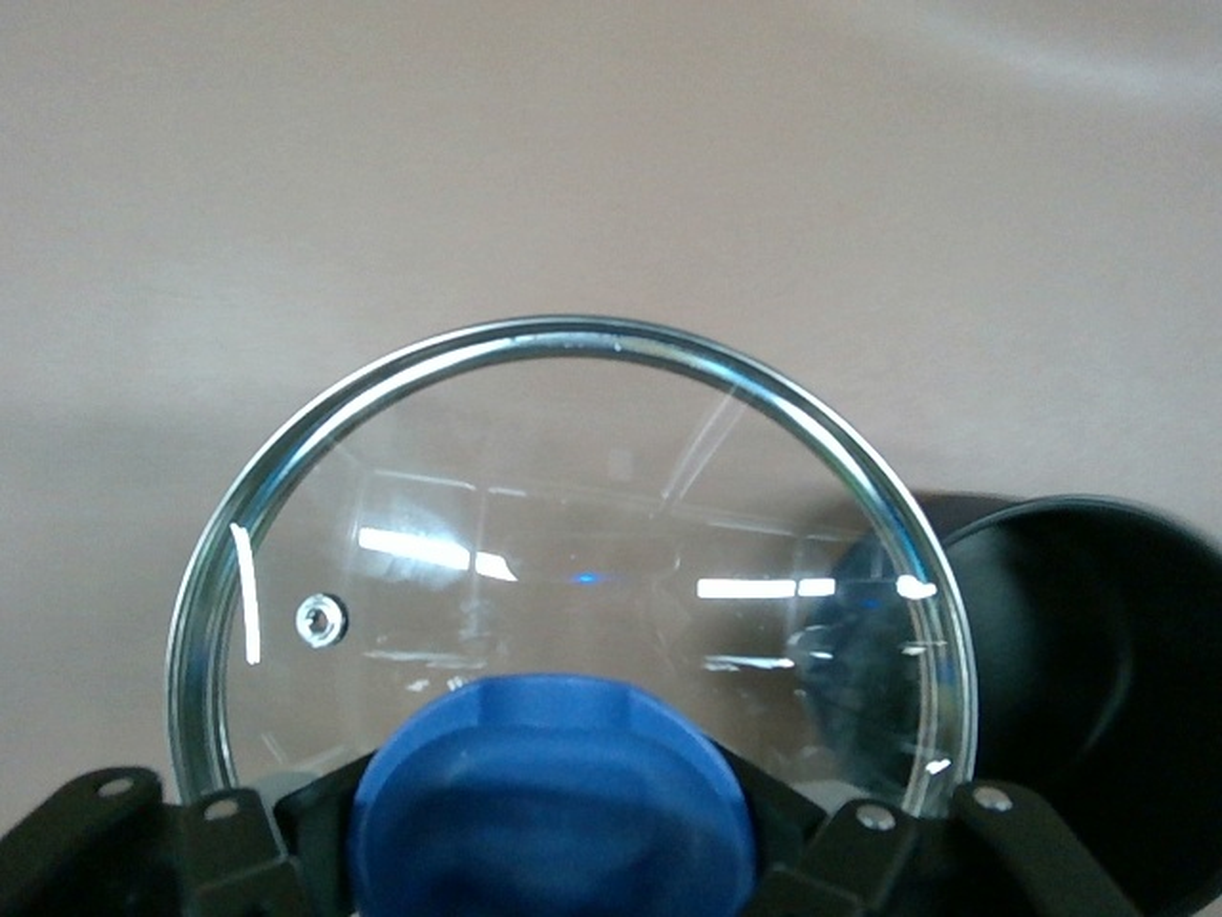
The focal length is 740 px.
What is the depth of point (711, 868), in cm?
9.1
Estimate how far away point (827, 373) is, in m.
0.35
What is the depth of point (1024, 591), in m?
0.34
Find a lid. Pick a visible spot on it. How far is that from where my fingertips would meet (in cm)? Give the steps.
Where the fingertips would meet: at (570, 746), depth ~ 16.4 cm
Lid: at (608, 497), depth ~ 34.2 cm
Ahead = object depth - fingertip depth = 34.2 - 16.4 = 17.8 cm
Right of the fingertips ~ 0.6 cm
Down from the fingertips ~ -4.8 cm
Straight-line distance = sqrt(ahead**2 + right**2 + down**2) = sqrt(17.8**2 + 0.6**2 + (-4.8)**2) = 18.4 cm
